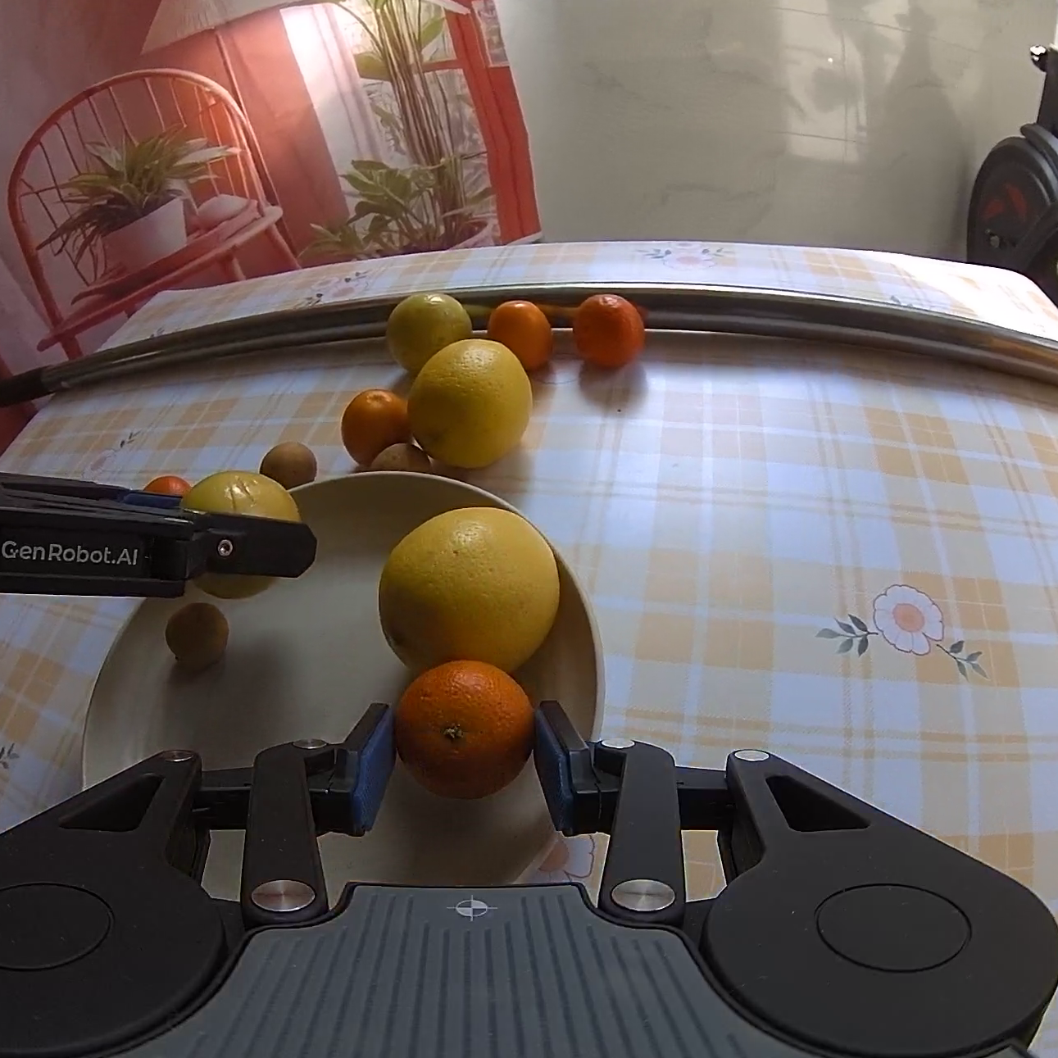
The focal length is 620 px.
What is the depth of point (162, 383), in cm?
43.7
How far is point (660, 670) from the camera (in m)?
0.204
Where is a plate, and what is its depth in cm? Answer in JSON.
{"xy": [308, 656], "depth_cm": 23.5}
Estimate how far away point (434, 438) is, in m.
0.263
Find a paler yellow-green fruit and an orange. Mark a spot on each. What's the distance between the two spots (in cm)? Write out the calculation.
Paler yellow-green fruit: pixel (472, 582), depth ≈ 17.5 cm
Orange: pixel (462, 726), depth ≈ 12.5 cm
Gap across the image ≈ 2.9 cm
Depth gap = 17.5 - 12.5 = 5.0 cm
Distance = sqrt(gap across the image^2 + depth gap^2) = sqrt(2.9^2 + 5.0^2) = 5.8 cm
